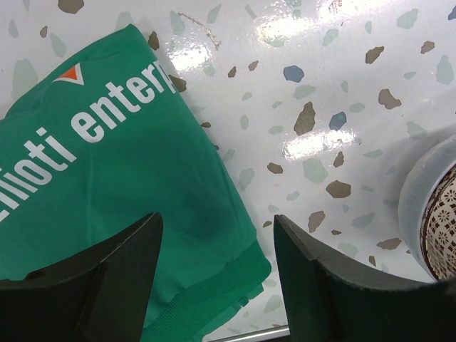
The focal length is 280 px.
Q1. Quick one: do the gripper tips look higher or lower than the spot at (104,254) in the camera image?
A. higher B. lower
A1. A

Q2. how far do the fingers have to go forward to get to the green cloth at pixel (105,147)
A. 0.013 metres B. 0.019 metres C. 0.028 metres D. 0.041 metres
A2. D

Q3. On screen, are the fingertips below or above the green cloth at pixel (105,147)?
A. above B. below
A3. B

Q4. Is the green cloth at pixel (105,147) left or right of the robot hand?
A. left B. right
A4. A

